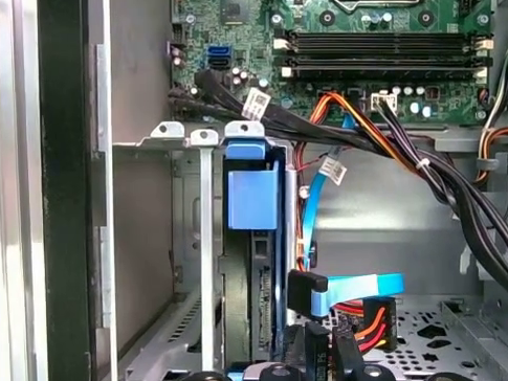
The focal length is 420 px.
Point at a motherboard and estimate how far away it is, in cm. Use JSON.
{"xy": [368, 13], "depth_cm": 31.5}
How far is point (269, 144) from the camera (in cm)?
18.7
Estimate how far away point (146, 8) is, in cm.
26.7
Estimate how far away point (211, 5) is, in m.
0.318
